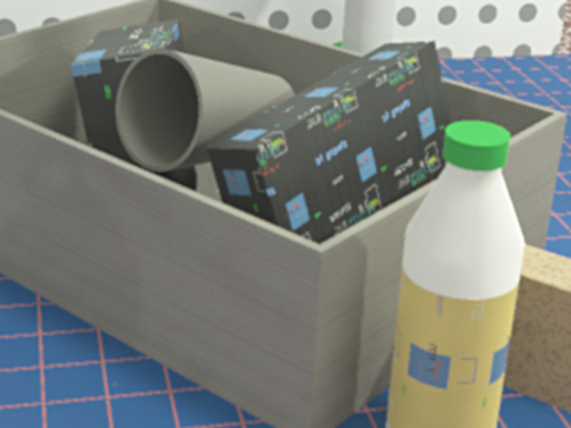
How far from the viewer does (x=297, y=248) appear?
0.555 metres

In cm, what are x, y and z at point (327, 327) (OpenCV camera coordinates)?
(2.2, 5.9, 57.4)

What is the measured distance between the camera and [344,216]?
0.655 metres

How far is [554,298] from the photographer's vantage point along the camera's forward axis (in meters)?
0.615

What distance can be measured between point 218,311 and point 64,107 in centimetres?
34.0

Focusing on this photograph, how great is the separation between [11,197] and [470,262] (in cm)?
32.4

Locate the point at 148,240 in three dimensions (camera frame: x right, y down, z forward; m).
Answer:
(-0.078, 0.015, 0.632)

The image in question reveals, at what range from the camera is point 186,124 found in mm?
722

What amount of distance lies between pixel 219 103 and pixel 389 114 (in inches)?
4.19

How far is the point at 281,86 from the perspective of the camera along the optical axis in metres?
0.722

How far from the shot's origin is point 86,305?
0.694 metres

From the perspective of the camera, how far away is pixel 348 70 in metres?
0.698

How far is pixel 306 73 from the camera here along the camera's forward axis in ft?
2.796
